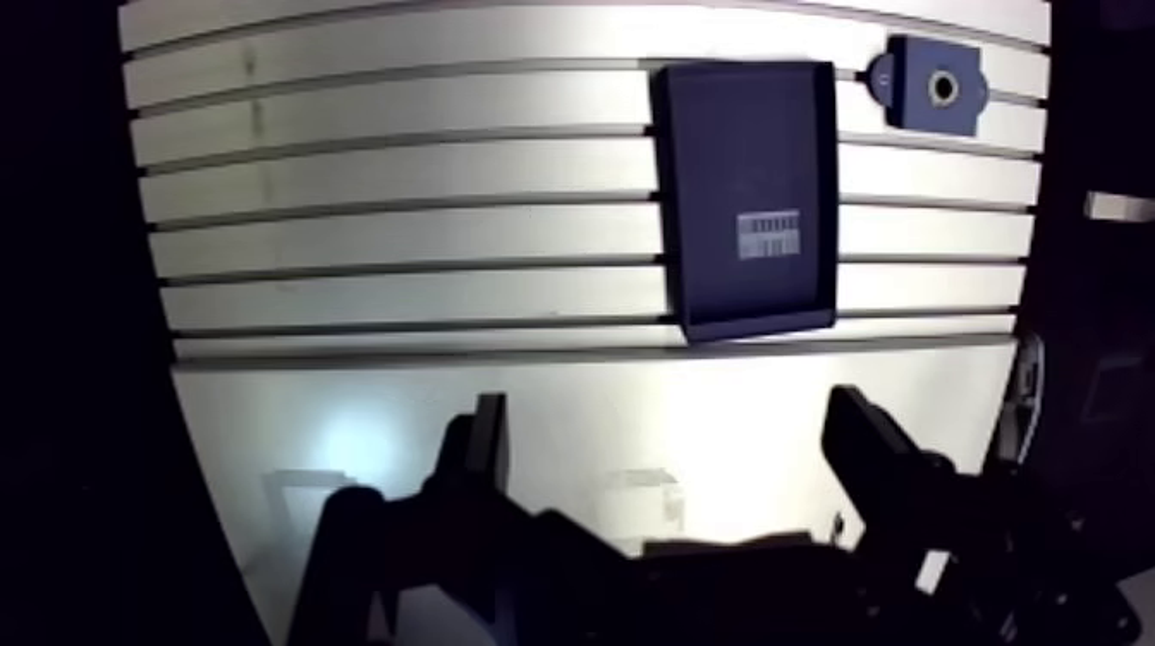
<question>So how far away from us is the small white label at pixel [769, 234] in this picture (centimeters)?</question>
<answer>about 49.0 cm</answer>
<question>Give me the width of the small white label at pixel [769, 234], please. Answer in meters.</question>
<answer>about 0.035 m</answer>
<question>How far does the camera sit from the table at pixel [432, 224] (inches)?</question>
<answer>about 19.3 in</answer>
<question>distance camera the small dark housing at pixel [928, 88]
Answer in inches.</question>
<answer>about 16.7 in</answer>
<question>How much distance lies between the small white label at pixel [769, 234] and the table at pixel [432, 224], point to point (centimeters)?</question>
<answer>about 25.9 cm</answer>
